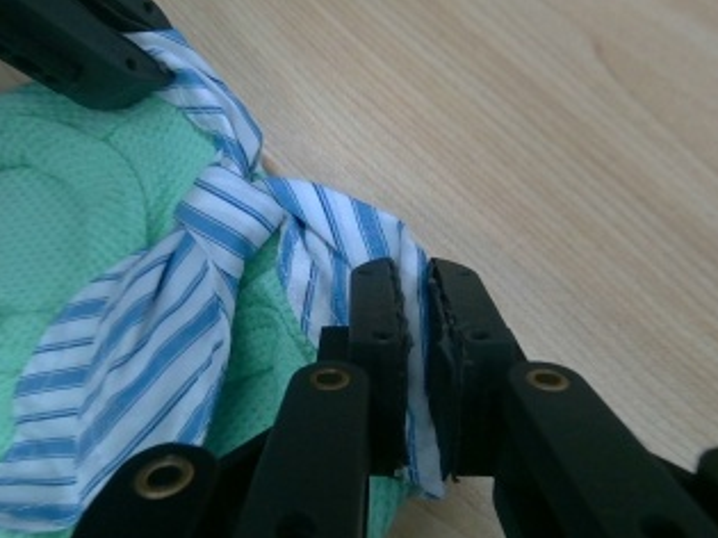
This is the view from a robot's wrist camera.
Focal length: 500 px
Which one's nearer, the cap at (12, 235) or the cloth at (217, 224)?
cloth

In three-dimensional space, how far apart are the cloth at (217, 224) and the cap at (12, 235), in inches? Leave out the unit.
2.7

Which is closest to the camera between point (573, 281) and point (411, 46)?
point (573, 281)

